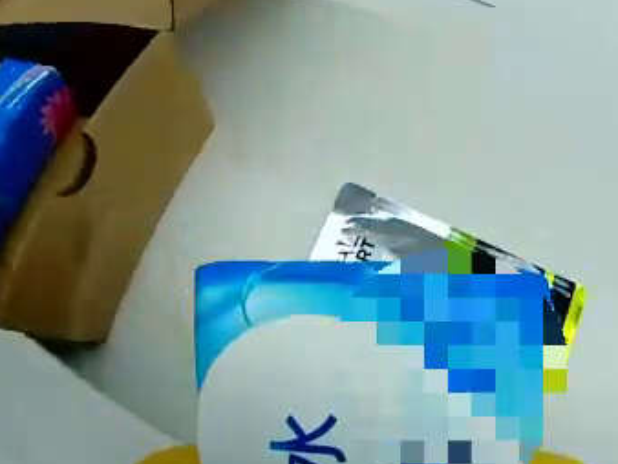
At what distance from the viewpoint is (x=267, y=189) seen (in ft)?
0.740

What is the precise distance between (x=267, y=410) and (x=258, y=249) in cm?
14.8

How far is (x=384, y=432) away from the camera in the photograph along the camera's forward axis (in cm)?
6.5

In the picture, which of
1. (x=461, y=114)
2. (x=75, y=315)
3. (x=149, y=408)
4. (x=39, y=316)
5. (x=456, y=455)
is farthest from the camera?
(x=461, y=114)

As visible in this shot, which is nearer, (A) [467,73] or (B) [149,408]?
(B) [149,408]

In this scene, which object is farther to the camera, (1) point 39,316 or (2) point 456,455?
(1) point 39,316

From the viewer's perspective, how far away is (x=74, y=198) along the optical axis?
5.67 inches

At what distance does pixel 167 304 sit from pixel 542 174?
24.6cm

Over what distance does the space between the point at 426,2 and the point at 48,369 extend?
0.396m

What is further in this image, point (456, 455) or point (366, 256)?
point (366, 256)

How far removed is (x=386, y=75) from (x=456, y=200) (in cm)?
10.1

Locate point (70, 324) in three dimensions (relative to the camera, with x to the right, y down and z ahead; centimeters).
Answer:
(-12.2, 4.2, 16.4)

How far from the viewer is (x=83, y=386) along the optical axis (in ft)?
0.646

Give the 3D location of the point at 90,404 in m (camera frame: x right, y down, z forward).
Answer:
(-0.139, 0.101, 0.193)

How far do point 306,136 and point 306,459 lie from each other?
19.9 cm

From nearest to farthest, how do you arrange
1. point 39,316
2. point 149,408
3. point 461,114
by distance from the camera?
1. point 39,316
2. point 149,408
3. point 461,114

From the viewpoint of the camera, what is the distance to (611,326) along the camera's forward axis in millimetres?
181

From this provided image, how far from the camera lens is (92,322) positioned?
18.2 cm

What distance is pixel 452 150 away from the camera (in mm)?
225

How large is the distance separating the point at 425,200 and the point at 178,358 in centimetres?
16.8

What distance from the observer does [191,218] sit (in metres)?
0.224

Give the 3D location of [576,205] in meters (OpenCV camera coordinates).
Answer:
(0.173, -0.022, 0.207)

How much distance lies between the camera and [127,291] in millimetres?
213
